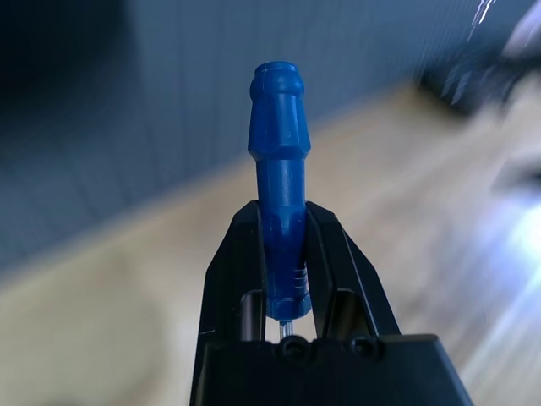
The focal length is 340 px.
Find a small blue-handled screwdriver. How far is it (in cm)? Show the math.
Position in the image: (279, 169)
Edge pixels: (278, 62), (280, 321)
Span in the image = sqrt((280 - 278)^2 + (321 - 62)^2) = 259 px
True span ≈ 9.0 cm
Depth = focal length * true span / span in the image = 340 * 9.0 / 259 = 11.8 cm
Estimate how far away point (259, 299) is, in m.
0.085
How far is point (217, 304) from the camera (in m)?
0.082
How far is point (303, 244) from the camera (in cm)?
11.6
